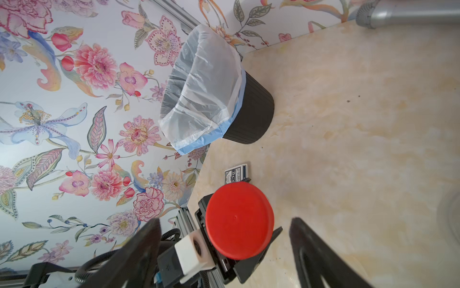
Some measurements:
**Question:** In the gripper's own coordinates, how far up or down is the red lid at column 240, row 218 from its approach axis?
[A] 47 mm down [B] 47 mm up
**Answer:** A

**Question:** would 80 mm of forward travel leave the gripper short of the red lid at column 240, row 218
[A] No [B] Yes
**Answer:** A

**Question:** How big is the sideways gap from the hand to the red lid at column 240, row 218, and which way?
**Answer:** 14 mm to the right

